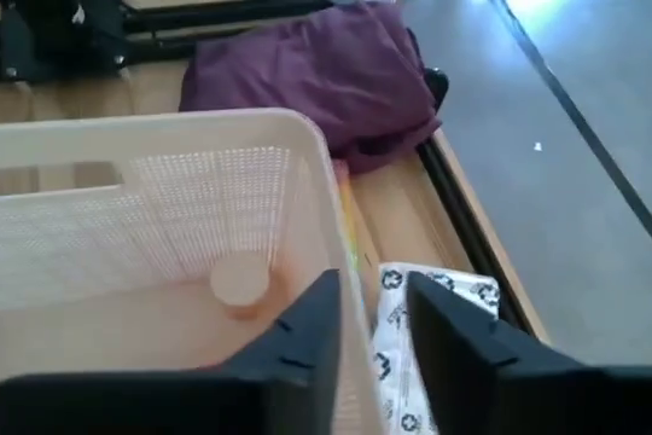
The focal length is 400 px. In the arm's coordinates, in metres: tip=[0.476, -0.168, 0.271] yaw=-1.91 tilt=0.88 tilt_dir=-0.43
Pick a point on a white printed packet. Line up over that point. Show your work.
White printed packet: at (393, 343)
Spot straight below the gripper: (346, 346)
Gap right in the picture: about 0.055 m
Gap up in the picture: about 0.032 m
Picture right, in the arm's axes = (cos(yaw), sin(yaw)) = (cos(-1.91), sin(-1.91)) = (-0.333, -0.943)
Picture up, in the arm's axes = (-sin(yaw), cos(yaw)) = (0.943, -0.333)
Move = gap right * picture right + gap up * picture up = 0.055 * (-0.333, -0.943) + 0.032 * (0.943, -0.333) = (0.012, -0.063) m
Goal = tip + move = (0.476, -0.168) + (0.012, -0.063) = (0.488, -0.231) m
Distance to move = sqrt(0.012^2 + (-0.063)^2) = 0.064 m
Lined up before the move (within 0.02 m)? 0.064 >= 0.02, so no
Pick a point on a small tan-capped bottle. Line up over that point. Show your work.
Small tan-capped bottle: at (240, 284)
Spot straight below the gripper: (346, 346)
Gap right in the picture: about -0.069 m
Gap up in the picture: about 0.067 m
Picture right, in the arm's axes = (cos(yaw), sin(yaw)) = (cos(-1.91), sin(-1.91)) = (-0.333, -0.943)
Picture up, in the arm's axes = (-sin(yaw), cos(yaw)) = (0.943, -0.333)
Move = gap right * picture right + gap up * picture up = -0.069 * (-0.333, -0.943) + 0.067 * (0.943, -0.333) = (0.086, 0.043) m
Goal = tip + move = (0.476, -0.168) + (0.086, 0.043) = (0.562, -0.125) m
Distance to move = sqrt(0.086^2 + 0.043^2) = 0.096 m
Lined up before the move (within 0.02 m)? 0.096 >= 0.02, so no
